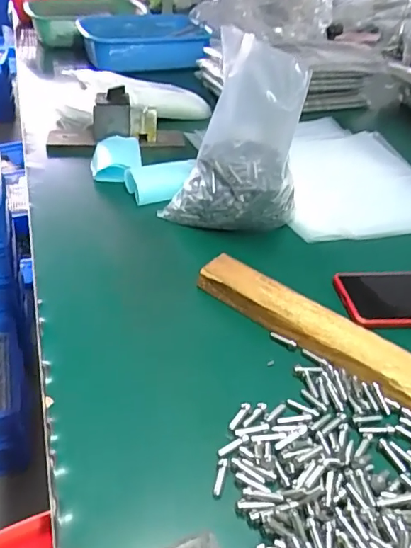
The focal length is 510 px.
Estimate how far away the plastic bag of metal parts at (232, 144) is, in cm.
57.5
